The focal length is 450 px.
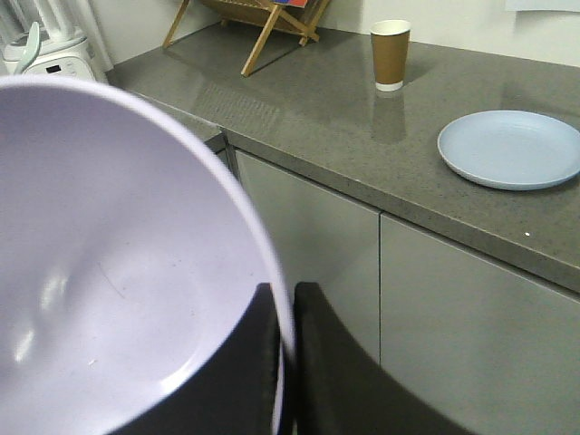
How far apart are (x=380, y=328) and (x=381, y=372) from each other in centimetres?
96.3

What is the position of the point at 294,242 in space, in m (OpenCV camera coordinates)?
(0.008, 0.095, 1.041)

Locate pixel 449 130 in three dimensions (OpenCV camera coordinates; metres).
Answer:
(0.279, -0.127, 0.801)

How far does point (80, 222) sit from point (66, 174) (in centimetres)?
2.0

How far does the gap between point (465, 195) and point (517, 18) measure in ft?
1.84

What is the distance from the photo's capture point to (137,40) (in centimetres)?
143.5

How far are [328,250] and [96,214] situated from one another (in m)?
0.82

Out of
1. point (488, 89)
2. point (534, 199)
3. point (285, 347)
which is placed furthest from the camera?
point (488, 89)

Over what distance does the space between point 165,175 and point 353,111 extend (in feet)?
2.79

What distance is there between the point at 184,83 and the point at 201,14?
0.47 metres

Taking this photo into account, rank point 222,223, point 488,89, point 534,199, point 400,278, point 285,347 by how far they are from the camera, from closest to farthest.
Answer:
1. point 285,347
2. point 222,223
3. point 534,199
4. point 400,278
5. point 488,89

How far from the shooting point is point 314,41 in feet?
4.34

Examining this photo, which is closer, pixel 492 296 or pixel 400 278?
pixel 492 296

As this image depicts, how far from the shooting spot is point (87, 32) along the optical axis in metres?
1.31

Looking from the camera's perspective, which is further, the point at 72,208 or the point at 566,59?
the point at 566,59

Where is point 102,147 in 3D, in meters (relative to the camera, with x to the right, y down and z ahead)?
(-0.057, -0.016, 0.136)

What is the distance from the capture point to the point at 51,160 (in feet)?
0.46

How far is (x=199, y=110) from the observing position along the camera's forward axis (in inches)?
41.96

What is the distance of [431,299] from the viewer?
0.80 meters

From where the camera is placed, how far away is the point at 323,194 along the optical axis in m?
0.86

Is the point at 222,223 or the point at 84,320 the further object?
the point at 84,320

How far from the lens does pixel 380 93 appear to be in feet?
3.29

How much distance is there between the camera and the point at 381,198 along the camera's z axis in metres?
0.75
